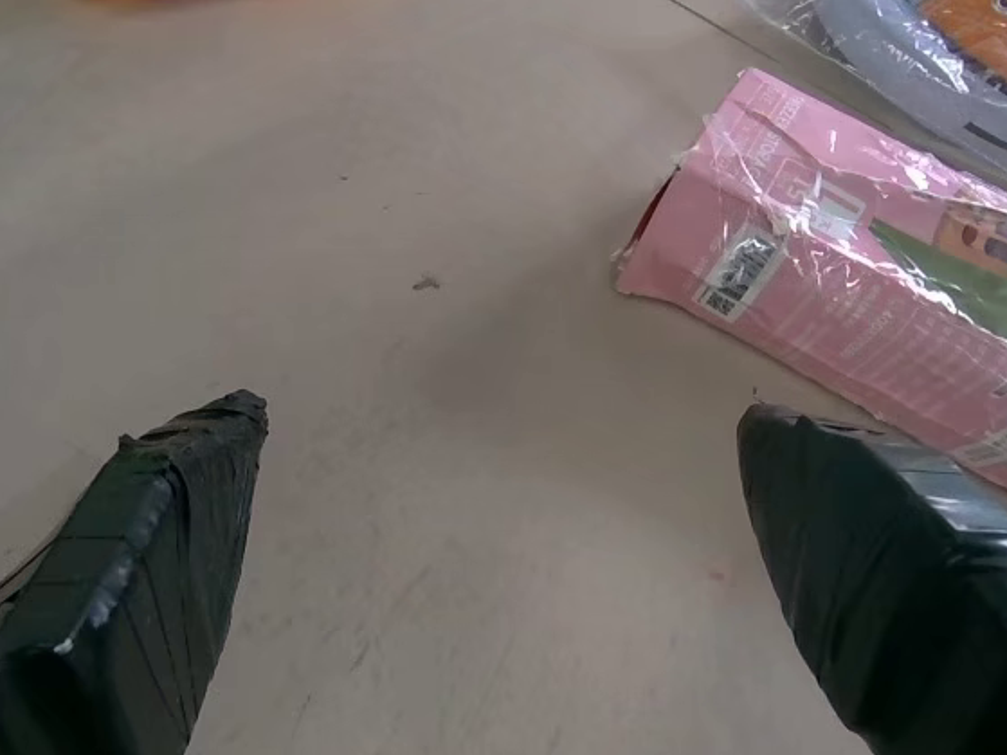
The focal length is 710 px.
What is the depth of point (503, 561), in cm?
15.3
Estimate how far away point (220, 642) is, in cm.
8.4
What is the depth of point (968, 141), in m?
0.268
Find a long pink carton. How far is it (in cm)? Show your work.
Location: (840, 291)
Opposite edges: (810, 379), (924, 156)
Size in the image = √((924 − 810)² + (379 − 156)²) = 250 px
Real size ≈ 6.8 cm
Depth = focal length × real size ÷ size in the image = 710 × 6.8 ÷ 250 = 19.3 cm
